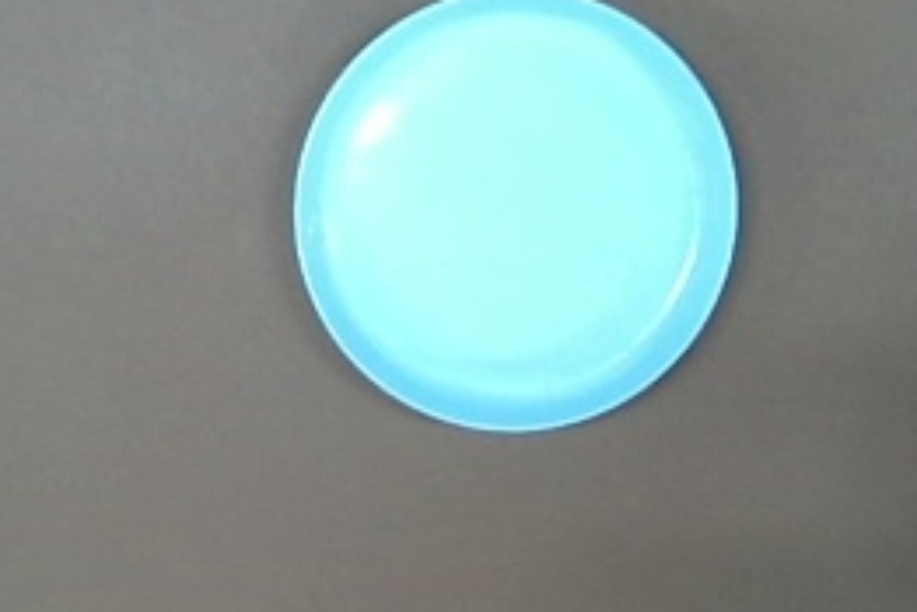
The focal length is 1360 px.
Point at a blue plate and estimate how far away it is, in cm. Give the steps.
Position in the image: (516, 187)
Edge pixels: (295, 209), (736, 209)
Size in the image = 736 - 295 = 441 px
True size ≈ 18.6 cm
Distance from the camera = focal length × true size / size in the image = 1360 × 18.6 / 441 = 57.4 cm
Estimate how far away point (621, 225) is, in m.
0.580
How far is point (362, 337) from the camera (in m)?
0.592
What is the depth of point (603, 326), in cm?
58.8
